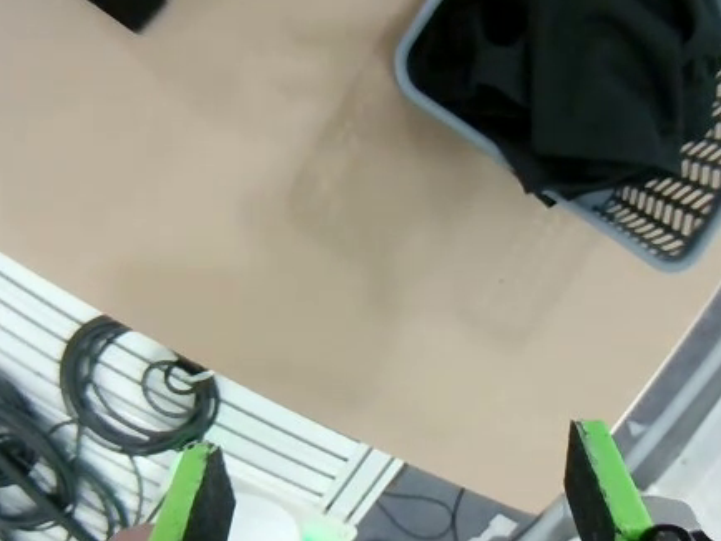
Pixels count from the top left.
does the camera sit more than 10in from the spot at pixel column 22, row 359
Yes.
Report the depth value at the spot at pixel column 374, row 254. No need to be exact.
Looks like 46cm.
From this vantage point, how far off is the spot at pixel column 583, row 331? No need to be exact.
About 49cm from the camera.
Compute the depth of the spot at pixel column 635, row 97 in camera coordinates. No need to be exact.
It's 26cm away.
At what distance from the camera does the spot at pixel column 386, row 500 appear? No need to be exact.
Maybe 159cm.
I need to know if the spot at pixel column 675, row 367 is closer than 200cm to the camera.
Yes.
